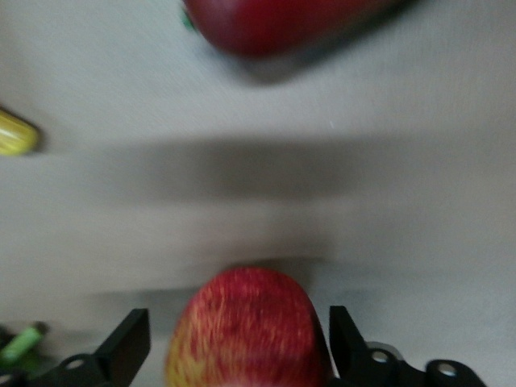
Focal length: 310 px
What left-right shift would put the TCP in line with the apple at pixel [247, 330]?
Right 6 millimetres.
